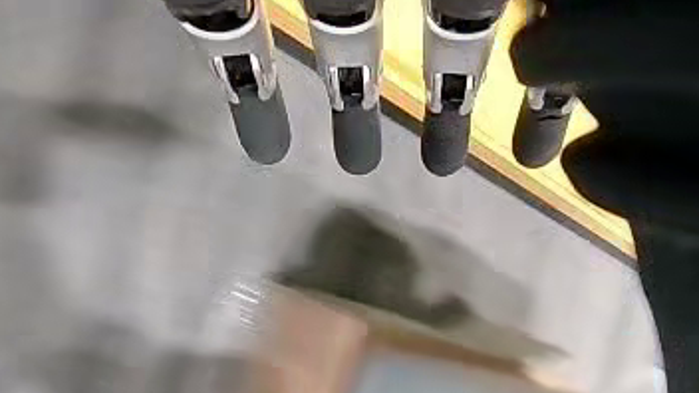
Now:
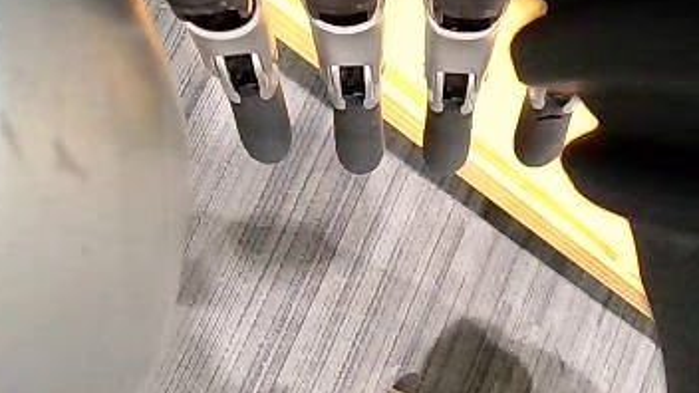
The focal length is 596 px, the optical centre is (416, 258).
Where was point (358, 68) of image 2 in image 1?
on the gripper
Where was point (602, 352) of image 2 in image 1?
[493, 226]
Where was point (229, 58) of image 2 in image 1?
on the gripper
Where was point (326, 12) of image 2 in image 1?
on the gripper
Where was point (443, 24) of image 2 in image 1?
on the gripper
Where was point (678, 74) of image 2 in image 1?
on the gripper
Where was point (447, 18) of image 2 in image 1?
on the gripper
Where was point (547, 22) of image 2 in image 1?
on the gripper
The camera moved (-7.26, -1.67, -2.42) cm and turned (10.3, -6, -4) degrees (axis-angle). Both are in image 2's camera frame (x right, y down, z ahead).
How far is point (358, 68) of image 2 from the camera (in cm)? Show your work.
Same point in image 1: it moves with the camera, so can't triangulate
Estimated depth ≈ 14.4 cm
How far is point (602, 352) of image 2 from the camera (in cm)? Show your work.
Same point in image 1: (493, 226)
Lens distortion: small
Corrected for the turn = (493, 226) rotated by (-10.3, 6, 4) degrees = (557, 342)
Shift in x = 557 - 602 = -45 px
Pixels from centre = 557 - 416 = 141 px
Depth = (focal length × move right - pixels from centre × move ahead) / shift = (596 × (-7.26) - 141 × (-2.42)) / (-45) = (-4326.96 - (-341.22)) / (-45) = -3985.74 / (-45) = 88.6 cm
